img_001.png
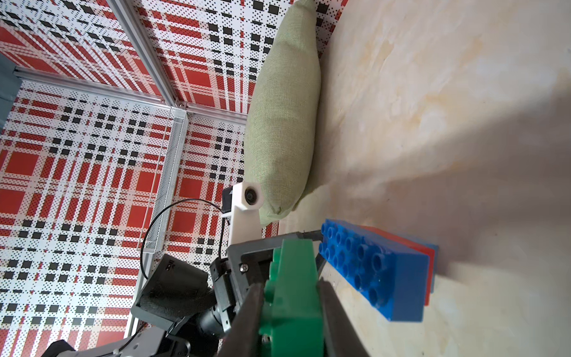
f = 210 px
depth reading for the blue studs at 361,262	12.8 centimetres
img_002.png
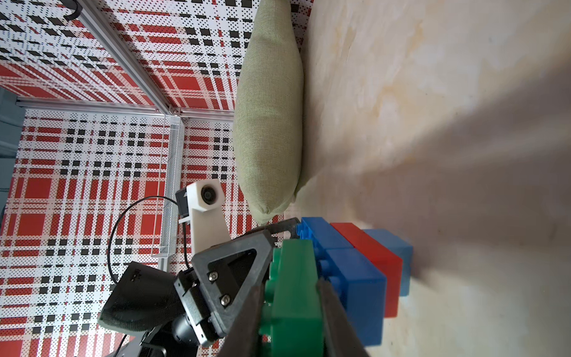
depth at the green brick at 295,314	6.9 centimetres
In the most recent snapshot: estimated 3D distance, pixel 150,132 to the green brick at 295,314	94.4 centimetres
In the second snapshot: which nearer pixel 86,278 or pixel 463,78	pixel 463,78
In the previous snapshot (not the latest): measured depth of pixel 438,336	13.8 centimetres
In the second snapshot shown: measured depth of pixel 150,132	82.6 centimetres
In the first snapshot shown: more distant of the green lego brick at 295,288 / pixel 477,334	pixel 477,334
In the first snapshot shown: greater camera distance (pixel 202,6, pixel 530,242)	pixel 202,6
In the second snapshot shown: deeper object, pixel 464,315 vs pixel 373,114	pixel 373,114
